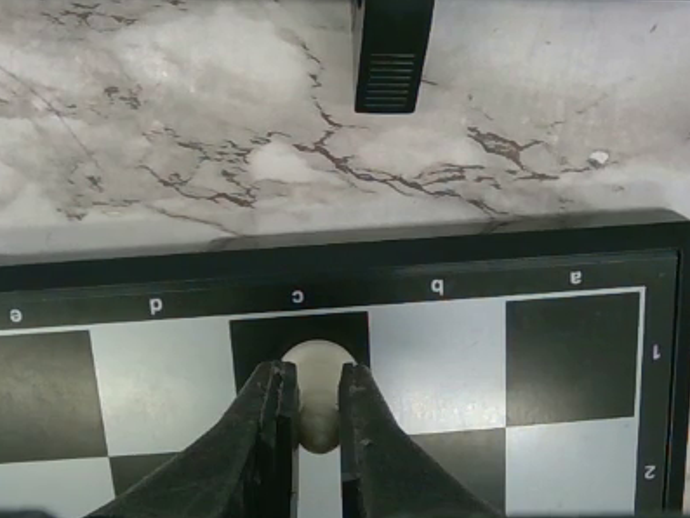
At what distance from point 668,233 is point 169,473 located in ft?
0.426

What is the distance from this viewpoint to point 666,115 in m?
0.182

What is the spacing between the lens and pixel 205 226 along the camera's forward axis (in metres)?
0.183

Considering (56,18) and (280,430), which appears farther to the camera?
(56,18)

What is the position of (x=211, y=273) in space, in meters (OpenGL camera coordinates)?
(-0.030, -0.003, -0.169)

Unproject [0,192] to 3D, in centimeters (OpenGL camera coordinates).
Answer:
(-8.2, 1.6, -17.9)

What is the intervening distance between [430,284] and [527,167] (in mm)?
39

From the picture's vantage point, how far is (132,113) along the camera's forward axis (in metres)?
0.177

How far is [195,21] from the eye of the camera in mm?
173

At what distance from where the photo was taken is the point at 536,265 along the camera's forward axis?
0.563 ft

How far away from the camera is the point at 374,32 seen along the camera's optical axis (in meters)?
0.143

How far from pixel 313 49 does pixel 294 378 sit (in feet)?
0.265

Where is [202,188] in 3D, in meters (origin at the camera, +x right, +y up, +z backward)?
(-0.034, 0.017, -0.181)

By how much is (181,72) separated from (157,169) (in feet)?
0.077

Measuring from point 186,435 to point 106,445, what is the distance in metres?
0.019

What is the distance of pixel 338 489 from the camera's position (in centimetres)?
18.2

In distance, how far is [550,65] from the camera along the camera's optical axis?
0.178 m

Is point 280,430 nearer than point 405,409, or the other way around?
point 280,430

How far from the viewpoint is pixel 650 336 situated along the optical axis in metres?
0.177

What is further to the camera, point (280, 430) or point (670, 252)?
point (670, 252)
